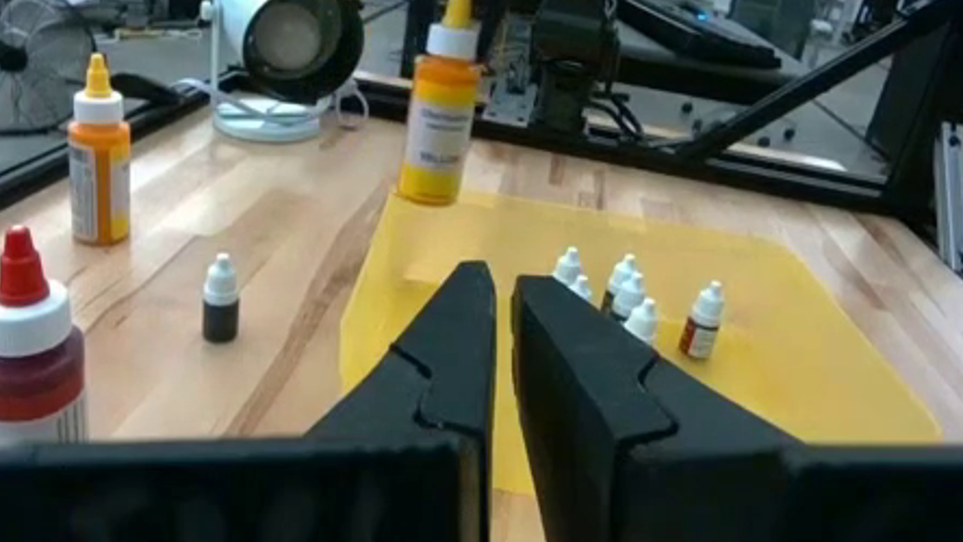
With the camera turned upside down around its lens axis, which side of the bigger yellow bottle at <447, 70> would the white cap at <220, 278> be on, left or right?
A) left
B) right
B
Which is safer from a crop that removes the bottom part of the photo, the bigger yellow bottle at <447, 70> or the white cap at <220, 278>?
A) the bigger yellow bottle
B) the white cap
A
If the bigger yellow bottle at <447, 70> and the white cap at <220, 278> exchange spots in this image, where does the bigger yellow bottle at <447, 70> sit relative to the white cap at <220, 278>, right or left?
A) right
B) left
B
